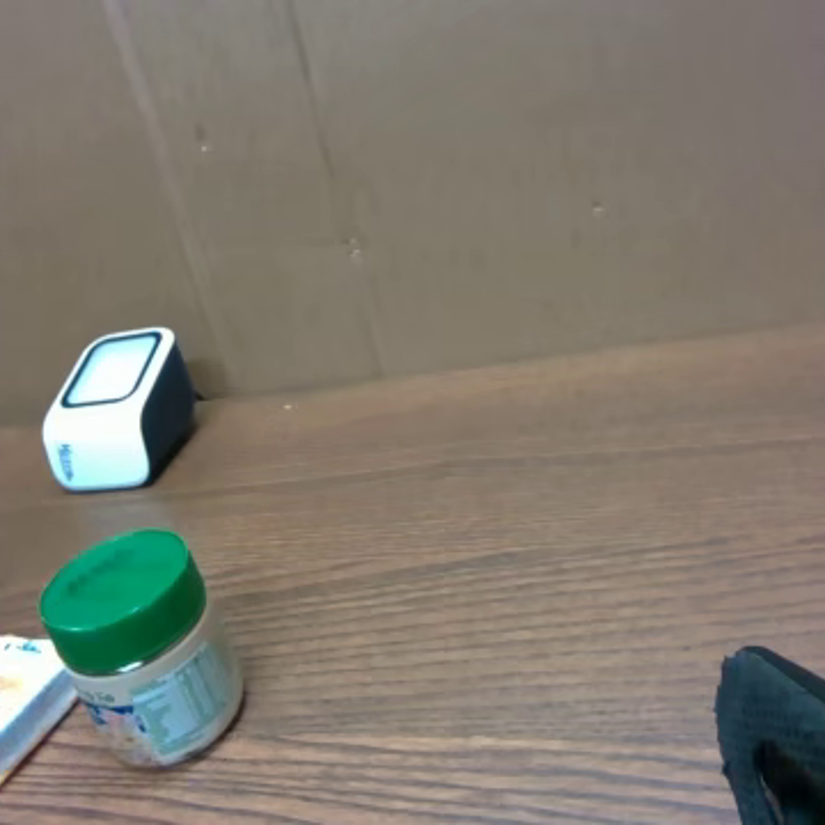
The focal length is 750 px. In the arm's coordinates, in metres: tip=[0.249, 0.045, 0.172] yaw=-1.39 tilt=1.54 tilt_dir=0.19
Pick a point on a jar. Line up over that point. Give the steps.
Jar: at (129, 615)
Going straight down, the gripper lands: below the image
Error right in the image ≈ -0.120 m
Error up in the image ≈ 0.154 m
Image right, in the arm's axes = (cos(yaw), sin(yaw)) = (cos(-1.39), sin(-1.39)) = (0.180, -0.984)
Image up, in the arm's axes = (-sin(yaw), cos(yaw)) = (0.984, 0.180)
Move = error right × image right + error up × image up = -0.120 × (0.180, -0.984) + 0.154 × (0.984, 0.180) = (0.130, 0.146) m
New position = tip + move = (0.249, 0.045) + (0.130, 0.146) = (0.379, 0.191) m
Length of the move = √(0.130² + 0.146²) = 0.195 m
Lined up already (within 0.02 m)? 0.195 ≥ 0.02, so no
